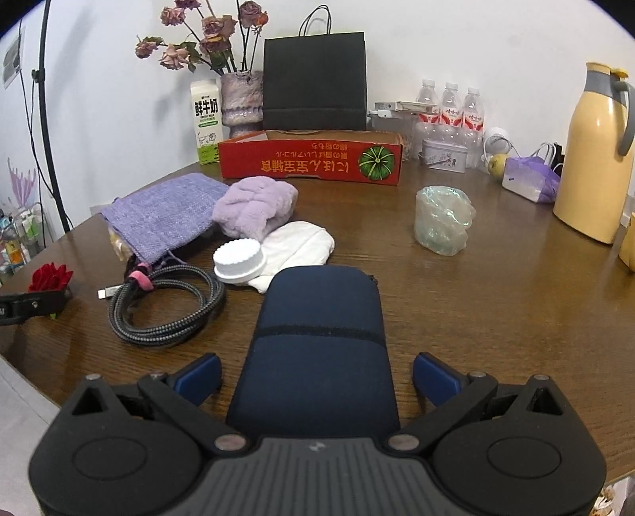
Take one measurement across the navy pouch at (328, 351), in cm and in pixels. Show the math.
True size ≈ 6.8 cm
Opposite edges: (248, 351), (387, 352)
Size in pixels = √((387 − 248)² + (352 − 351)²) = 139 px
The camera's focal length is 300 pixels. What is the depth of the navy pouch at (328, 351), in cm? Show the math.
Depth = focal length × true size ÷ size in pixels = 300 × 6.8 ÷ 139 = 14.7 cm
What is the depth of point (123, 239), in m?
0.217
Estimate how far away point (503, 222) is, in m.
0.350
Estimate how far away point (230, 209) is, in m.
0.257
